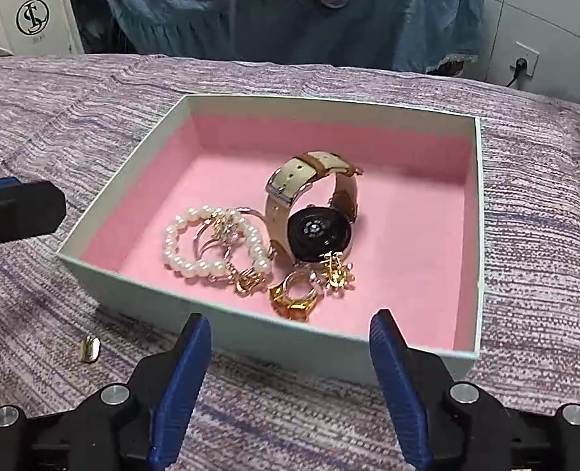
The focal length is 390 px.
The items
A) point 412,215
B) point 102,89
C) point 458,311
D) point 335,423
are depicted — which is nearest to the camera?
point 335,423

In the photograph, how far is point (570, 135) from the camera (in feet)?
0.841

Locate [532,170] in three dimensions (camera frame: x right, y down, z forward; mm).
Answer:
(165, -43, 228)

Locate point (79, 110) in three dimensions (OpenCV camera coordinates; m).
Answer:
(-0.221, -0.129, 0.354)

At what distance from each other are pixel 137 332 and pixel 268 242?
9.0 centimetres

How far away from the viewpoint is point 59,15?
108.6 cm

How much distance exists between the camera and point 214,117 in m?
0.263

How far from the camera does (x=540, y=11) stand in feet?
2.763

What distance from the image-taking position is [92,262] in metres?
0.198

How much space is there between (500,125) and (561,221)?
10.4 cm

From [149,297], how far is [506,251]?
0.604 ft

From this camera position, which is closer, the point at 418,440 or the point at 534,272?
the point at 418,440

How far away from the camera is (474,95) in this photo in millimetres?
299

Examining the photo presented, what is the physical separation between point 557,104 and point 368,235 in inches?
9.66

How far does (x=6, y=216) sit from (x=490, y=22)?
52.49 inches

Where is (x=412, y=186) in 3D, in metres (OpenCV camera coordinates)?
(0.077, -0.031, 0.236)

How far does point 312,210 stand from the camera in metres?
0.225

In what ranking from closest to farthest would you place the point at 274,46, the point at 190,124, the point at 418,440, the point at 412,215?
the point at 418,440
the point at 412,215
the point at 190,124
the point at 274,46

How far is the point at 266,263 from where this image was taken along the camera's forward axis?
8.13 inches

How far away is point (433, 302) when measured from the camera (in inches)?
7.27

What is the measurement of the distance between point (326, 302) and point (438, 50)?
812mm

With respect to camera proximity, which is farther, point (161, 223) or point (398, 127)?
point (161, 223)

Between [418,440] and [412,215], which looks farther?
[412,215]
